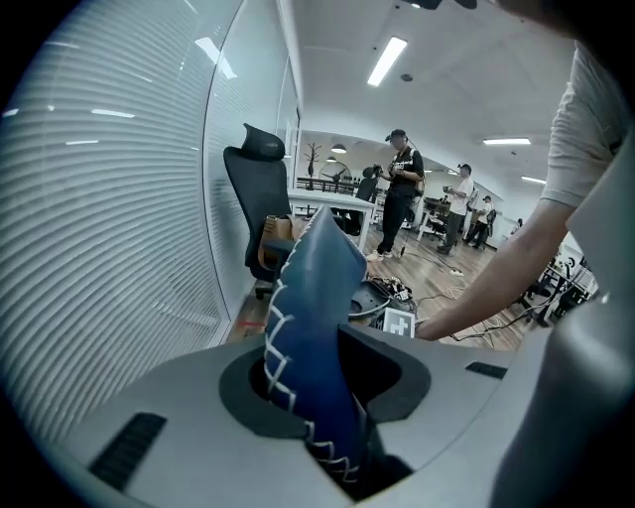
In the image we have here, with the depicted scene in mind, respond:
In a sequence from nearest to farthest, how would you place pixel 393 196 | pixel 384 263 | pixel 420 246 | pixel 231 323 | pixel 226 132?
pixel 226 132 < pixel 231 323 < pixel 393 196 < pixel 384 263 < pixel 420 246

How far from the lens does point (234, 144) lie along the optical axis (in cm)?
63.0

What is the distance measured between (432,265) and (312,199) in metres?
2.096

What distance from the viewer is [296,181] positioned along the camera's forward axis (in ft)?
11.074

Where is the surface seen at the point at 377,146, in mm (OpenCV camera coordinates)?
(1637, -2959, 3468)

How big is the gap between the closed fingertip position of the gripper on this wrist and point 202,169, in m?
0.703

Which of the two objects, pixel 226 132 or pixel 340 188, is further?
pixel 340 188

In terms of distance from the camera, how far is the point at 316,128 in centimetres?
282.8

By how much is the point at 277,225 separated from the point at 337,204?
27.26 inches

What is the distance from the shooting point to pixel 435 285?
1.500m

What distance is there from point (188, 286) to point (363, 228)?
1300 millimetres

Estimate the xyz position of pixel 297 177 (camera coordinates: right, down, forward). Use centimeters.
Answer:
(-52.3, -188.6, 345.4)

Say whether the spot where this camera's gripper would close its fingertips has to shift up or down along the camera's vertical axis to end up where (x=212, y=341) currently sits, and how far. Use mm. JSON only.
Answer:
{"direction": "down", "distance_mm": 413}

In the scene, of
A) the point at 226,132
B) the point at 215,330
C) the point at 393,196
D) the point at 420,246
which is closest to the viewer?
the point at 226,132

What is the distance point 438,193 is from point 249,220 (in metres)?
5.388

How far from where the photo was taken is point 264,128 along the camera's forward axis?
0.956 metres

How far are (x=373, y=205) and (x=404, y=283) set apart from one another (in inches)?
36.16

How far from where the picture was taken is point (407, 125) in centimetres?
271.2

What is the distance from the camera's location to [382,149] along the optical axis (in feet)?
11.637

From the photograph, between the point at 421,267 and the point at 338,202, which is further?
the point at 421,267

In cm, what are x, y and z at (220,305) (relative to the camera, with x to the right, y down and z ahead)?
(-54.0, 28.9, 72.0)

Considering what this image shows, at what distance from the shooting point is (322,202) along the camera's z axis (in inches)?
47.01

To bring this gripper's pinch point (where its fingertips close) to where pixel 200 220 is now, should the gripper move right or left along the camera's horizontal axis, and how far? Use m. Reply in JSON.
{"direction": "left", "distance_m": 0.496}

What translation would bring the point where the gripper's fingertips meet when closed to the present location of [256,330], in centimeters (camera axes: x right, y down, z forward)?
(-40.4, 44.7, 74.6)

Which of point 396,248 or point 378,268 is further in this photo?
point 396,248

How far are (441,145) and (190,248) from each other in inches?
213.27

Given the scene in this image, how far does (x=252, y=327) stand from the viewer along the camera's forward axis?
86.7cm
